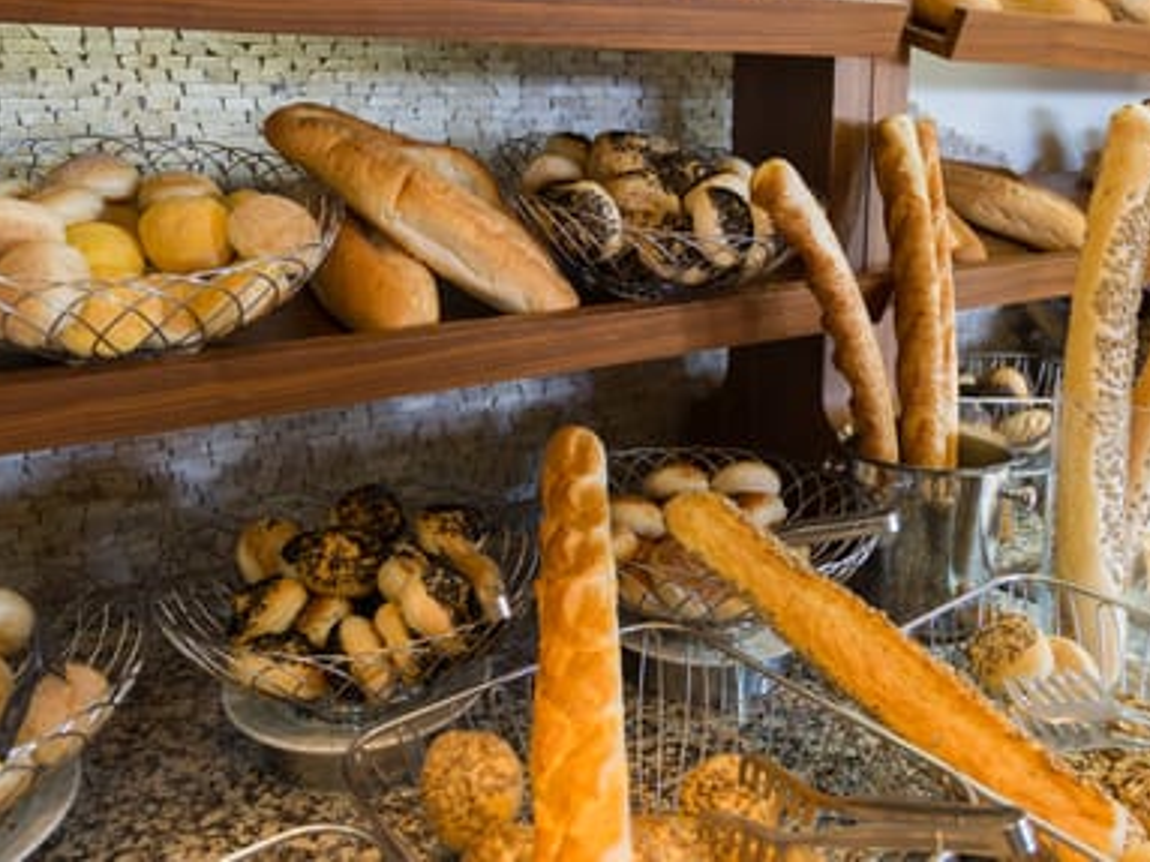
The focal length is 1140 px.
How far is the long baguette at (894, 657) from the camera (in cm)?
78.1
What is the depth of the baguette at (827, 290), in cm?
107.7
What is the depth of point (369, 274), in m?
0.889
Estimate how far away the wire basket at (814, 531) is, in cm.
99.4
